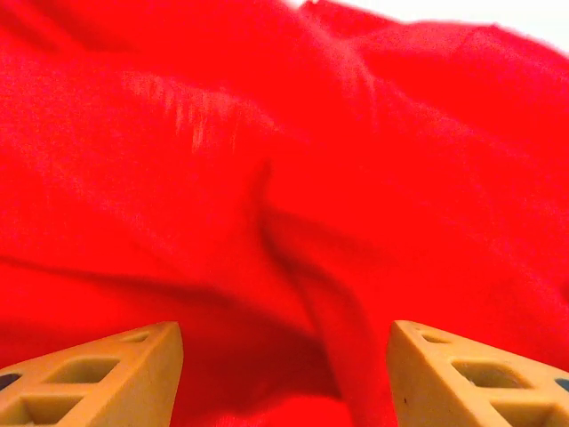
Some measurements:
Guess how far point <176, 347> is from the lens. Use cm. 9.2 centimeters, roughly.
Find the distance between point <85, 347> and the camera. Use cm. About 7.6 centimeters.
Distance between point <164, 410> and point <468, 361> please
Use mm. That's roughly 70 millimeters.
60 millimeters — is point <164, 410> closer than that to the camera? Nope
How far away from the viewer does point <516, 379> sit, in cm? Point <516, 379> sits about 6.6 centimeters away.
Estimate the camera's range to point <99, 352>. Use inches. Maybe 2.9 inches.
